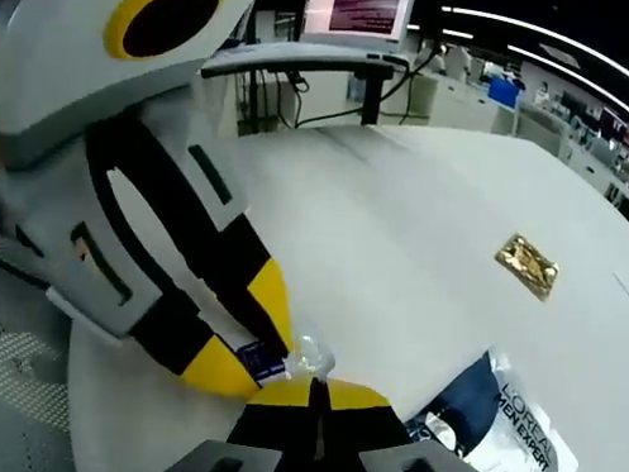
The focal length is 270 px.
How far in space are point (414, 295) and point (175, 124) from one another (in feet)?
0.533

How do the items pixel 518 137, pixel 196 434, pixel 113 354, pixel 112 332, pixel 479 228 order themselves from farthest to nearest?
pixel 518 137
pixel 479 228
pixel 113 354
pixel 196 434
pixel 112 332

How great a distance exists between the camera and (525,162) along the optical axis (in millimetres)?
458

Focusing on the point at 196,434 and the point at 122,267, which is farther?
the point at 196,434

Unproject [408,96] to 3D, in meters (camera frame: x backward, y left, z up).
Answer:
(-3.000, -1.187, 1.836)

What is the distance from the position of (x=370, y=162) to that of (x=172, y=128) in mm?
265

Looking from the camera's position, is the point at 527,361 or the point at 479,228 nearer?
the point at 527,361

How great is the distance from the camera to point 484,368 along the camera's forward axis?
0.382ft

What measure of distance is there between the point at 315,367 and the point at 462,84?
325.8cm

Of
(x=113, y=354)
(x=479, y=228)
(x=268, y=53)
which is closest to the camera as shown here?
(x=113, y=354)

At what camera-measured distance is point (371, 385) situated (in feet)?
0.384

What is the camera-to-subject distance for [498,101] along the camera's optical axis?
71.53 inches

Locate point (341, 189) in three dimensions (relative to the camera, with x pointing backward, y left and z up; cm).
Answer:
(-25.9, -2.6, 4.6)

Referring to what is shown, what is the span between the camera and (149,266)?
0.074 m

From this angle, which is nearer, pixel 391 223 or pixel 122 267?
pixel 122 267

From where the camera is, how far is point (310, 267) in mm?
178

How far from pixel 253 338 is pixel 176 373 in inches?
2.56

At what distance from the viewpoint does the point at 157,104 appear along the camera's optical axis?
7.6cm

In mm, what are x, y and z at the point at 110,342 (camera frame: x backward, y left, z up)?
(-120, 127, -61)

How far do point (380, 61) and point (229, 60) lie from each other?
178 mm

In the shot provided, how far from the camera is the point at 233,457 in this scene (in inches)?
1.85

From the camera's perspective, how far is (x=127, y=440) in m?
0.079

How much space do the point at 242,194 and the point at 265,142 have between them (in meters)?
0.271
